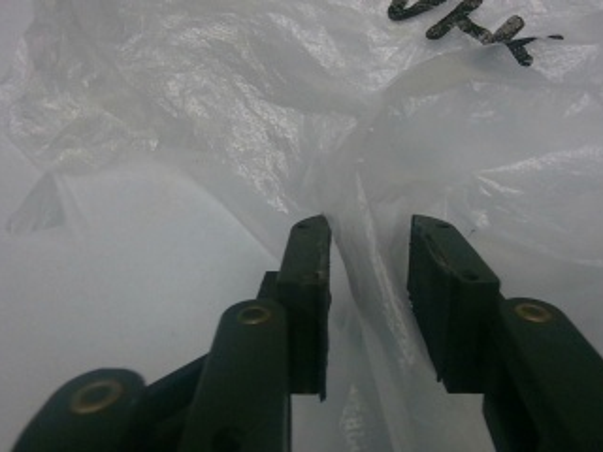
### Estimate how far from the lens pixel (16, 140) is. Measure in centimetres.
About 14.8 centimetres from the camera.

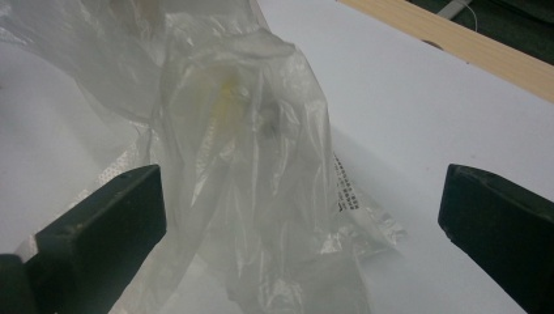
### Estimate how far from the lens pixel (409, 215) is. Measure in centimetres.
About 25.8 centimetres from the camera.

